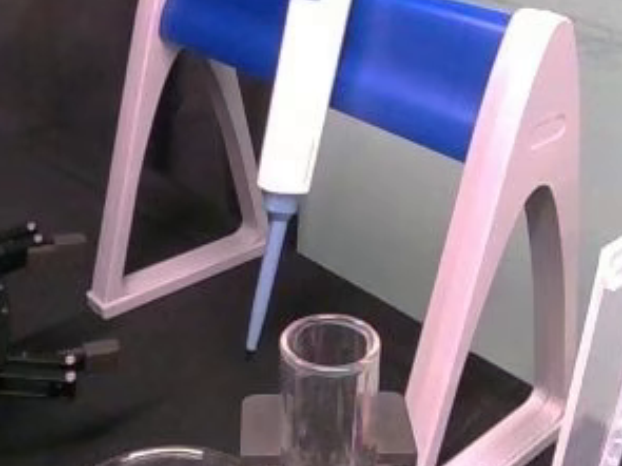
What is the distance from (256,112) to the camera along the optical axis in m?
0.991

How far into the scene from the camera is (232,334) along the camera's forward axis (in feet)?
1.978

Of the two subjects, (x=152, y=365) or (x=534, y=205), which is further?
(x=152, y=365)

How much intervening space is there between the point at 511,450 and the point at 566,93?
0.739 feet

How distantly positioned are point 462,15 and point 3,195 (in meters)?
0.525

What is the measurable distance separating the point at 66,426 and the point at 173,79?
53.8 centimetres

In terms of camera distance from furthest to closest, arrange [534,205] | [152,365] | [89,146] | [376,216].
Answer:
[376,216] > [89,146] > [152,365] > [534,205]

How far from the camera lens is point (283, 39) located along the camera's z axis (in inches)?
16.16

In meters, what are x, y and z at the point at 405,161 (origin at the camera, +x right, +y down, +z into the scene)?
(0.109, -0.084, 0.968)

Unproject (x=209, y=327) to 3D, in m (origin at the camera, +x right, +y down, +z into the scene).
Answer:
(-0.074, 0.068, 0.609)

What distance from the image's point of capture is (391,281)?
107.2 cm

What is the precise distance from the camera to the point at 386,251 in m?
1.056

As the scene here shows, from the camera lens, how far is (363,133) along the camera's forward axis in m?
0.998

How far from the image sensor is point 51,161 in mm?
817

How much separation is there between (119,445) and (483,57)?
313 millimetres

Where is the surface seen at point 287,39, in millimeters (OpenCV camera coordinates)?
(-12, -97, 407)

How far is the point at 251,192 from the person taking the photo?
2.163ft

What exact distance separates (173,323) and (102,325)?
5.1cm

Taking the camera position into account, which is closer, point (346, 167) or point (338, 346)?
point (338, 346)

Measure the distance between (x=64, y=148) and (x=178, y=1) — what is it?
0.368 meters

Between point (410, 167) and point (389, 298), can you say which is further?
point (389, 298)

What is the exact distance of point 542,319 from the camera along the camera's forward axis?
0.477m

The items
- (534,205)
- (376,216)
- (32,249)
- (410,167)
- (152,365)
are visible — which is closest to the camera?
(534,205)
